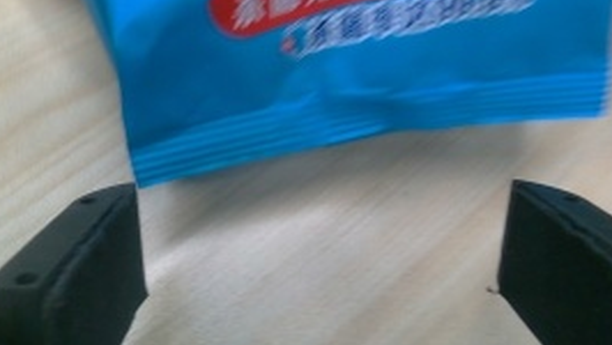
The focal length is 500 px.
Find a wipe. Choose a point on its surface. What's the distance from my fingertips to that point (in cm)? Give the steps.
Where the fingertips would meet: pixel (319, 208), depth ≈ 11.2 cm
Wipe: pixel (318, 24), depth ≈ 11.8 cm
Forward = object depth - fingertip depth = 11.8 - 11.2 = 0.6 cm
Right of the fingertips ≈ 0.0 cm
Down from the fingertips ≈ -4.3 cm
Total distance = √(forward² + right² + down²) = √(0.6² + 0.0² + (-4.3)²) = 4.3 cm
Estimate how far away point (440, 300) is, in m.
0.125
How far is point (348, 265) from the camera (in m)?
0.127
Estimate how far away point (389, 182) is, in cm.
13.8
